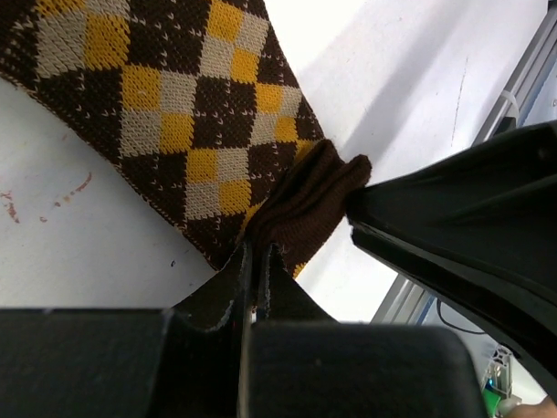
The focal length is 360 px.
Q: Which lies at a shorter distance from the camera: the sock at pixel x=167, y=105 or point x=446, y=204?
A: The sock at pixel x=167, y=105.
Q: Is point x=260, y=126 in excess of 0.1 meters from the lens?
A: Yes.
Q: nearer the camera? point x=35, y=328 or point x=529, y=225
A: Point x=35, y=328.
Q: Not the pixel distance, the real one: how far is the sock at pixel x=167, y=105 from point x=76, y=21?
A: 0.031 meters.
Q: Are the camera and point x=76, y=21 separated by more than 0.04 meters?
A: Yes.
